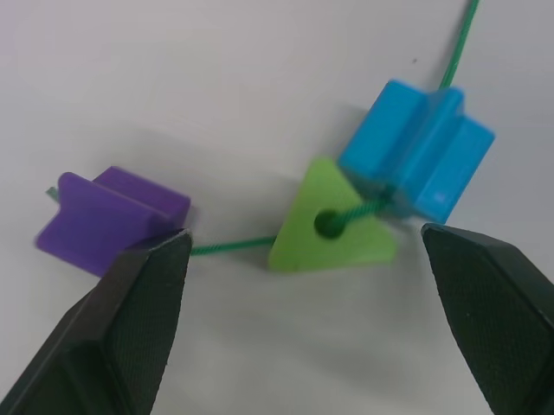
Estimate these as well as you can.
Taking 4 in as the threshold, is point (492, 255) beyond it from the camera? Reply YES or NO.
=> NO.
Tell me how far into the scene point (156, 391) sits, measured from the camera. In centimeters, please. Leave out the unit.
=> 7.4
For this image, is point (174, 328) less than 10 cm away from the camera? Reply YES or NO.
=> YES.
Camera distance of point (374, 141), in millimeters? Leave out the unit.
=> 96
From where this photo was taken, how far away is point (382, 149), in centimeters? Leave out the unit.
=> 9.6
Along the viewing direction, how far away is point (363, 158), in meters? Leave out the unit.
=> 0.096
